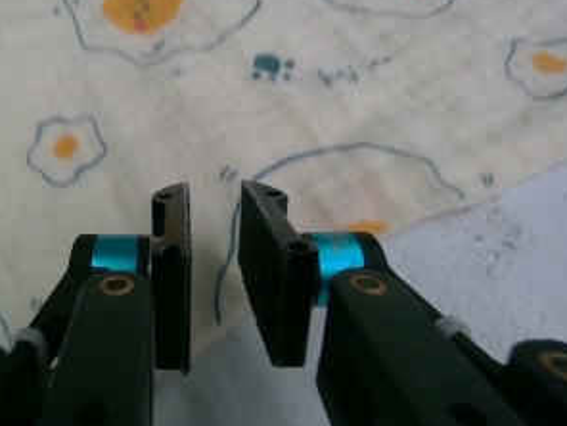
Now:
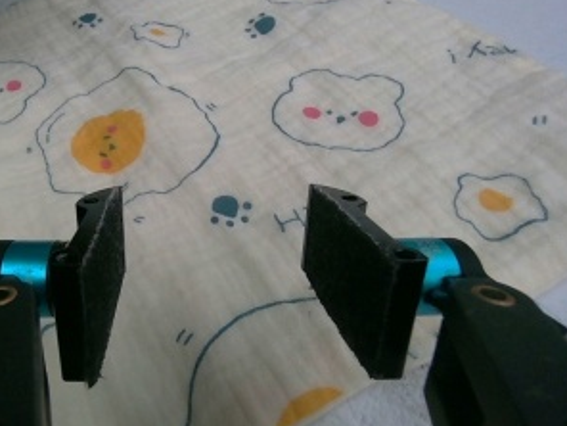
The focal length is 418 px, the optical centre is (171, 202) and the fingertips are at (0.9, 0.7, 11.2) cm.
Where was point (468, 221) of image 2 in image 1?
[519, 82]
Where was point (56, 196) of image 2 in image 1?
[87, 54]
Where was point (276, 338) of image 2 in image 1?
[321, 180]
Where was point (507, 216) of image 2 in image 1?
[560, 77]
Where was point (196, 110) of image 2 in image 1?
out of view
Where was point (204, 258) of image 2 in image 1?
[246, 108]
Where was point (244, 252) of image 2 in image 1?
[287, 105]
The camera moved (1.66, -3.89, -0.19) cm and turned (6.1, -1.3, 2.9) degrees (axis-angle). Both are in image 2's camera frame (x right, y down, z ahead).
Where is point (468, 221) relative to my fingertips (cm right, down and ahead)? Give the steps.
Same point in image 1: (519, 82)
Lens distortion: small
With the camera's turn undone = (519, 82) rotated by (-6.1, 1.3, -2.9) degrees = (520, 110)
Shift in y = 110 - 221 = -111 px
Pixels from centre = 110 - 202 = -92 px
Depth = (focal length * move down - pixels from centre * move ahead) / shift = (418 * (-3.89) - (-92) * (-0.19)) / (-111) = (-1626.02 - 17.48) / (-111) = -1643.5 / (-111) = 14.8 cm
Right of the camera = (x - centre x) * depth / focal length = (468 - 171) * 14.8 / 418 = 10.5 cm
Down from the camera = (y - centre y) * depth / focal length = (221 - 202) * 14.8 / 418 = 0.7 cm
Offset = (right, down, depth) - fingertips = (10.5, 0.7, 14.8) - (0.9, 0.7, 11.2) = (9.6, 0.0, 3.6) cm
If I closed now, would that point be between the fingertips? no
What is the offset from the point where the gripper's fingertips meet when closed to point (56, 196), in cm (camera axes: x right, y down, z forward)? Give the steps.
Same point in image 1: (87, 54)
Lens distortion: small
With the camera's turn undone = (87, 54) rotated by (-6.1, 1.3, -2.9) degrees = (93, 107)
Shift in y = 107 - 196 = -89 px
Pixels from centre = 107 - 202 = -95 px
Depth = (focal length * move down - pixels from centre * move ahead) / shift = (418 * (-3.89) - (-95) * (-0.19)) / (-89) = (-1626.02 - 18.05) / (-89) = -1644.07 / (-89) = 18.5 cm
Right of the camera = (x - centre x) * depth / focal length = (56 - 171) * 18.5 / 418 = -5.1 cm
Down from the camera = (y - centre y) * depth / focal length = (196 - 202) * 18.5 / 418 = -0.3 cm
Offset = (right, down, depth) - fingertips = (-5.1, -0.3, 18.5) - (0.9, 0.7, 11.2) = (-6.0, -1.0, 7.3) cm
If I closed now, would that point be between the fingertips? no
